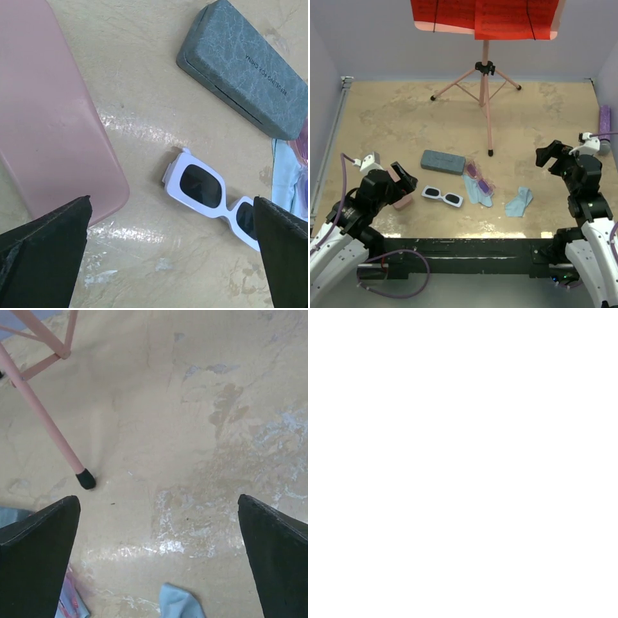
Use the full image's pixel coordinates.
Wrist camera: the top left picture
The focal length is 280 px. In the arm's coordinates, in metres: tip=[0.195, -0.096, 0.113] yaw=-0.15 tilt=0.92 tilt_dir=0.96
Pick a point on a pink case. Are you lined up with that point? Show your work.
Pink case: at (25, 102)
Where the gripper would land, going straight down: (125, 182)
Error right in the image ≈ -0.066 m
Error up in the image ≈ 0.057 m
Image right, in the arm's axes = (cos(yaw), sin(yaw)) = (cos(-0.15), sin(-0.15)) = (0.989, -0.149)
Image up, in the arm's axes = (-sin(yaw), cos(yaw)) = (0.149, 0.989)
Move = error right × image right + error up × image up = -0.066 × (0.989, -0.149) + 0.057 × (0.149, 0.989) = (-0.057, 0.066) m
Goal = tip + move = (0.195, -0.096) + (-0.057, 0.066) = (0.138, -0.030) m
Length of the move = √((-0.057)² + 0.066²) = 0.087 m
Lined up (within 0.02 m)? 0.087 ≥ 0.02, so no
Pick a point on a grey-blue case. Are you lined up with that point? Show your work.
Grey-blue case: at (244, 70)
Where the gripper would land, going straight down: (125, 182)
Error right in the image ≈ 0.113 m
Error up in the image ≈ 0.100 m
Image right, in the arm's axes = (cos(yaw), sin(yaw)) = (cos(-0.15), sin(-0.15)) = (0.989, -0.149)
Image up, in the arm's axes = (-sin(yaw), cos(yaw)) = (0.149, 0.989)
Move = error right × image right + error up × image up = 0.113 × (0.989, -0.149) + 0.100 × (0.149, 0.989) = (0.127, 0.082) m
Goal = tip + move = (0.195, -0.096) + (0.127, 0.082) = (0.322, -0.014) m
Length of the move = √(0.127² + 0.082²) = 0.151 m
Lined up (within 0.02 m)? 0.151 ≥ 0.02, so no
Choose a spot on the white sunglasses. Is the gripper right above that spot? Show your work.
White sunglasses: at (203, 186)
Where the gripper would land, going straight down: (125, 182)
Error right in the image ≈ 0.077 m
Error up in the image ≈ -0.010 m
Image right, in the arm's axes = (cos(yaw), sin(yaw)) = (cos(-0.15), sin(-0.15)) = (0.989, -0.149)
Image up, in the arm's axes = (-sin(yaw), cos(yaw)) = (0.149, 0.989)
Move = error right × image right + error up × image up = 0.077 × (0.989, -0.149) + (-0.010) × (0.149, 0.989) = (0.075, -0.021) m
Goal = tip + move = (0.195, -0.096) + (0.075, -0.021) = (0.270, -0.117) m
Length of the move = √(0.075² + (-0.021)²) = 0.078 m
Lined up (within 0.02 m)? 0.078 ≥ 0.02, so no
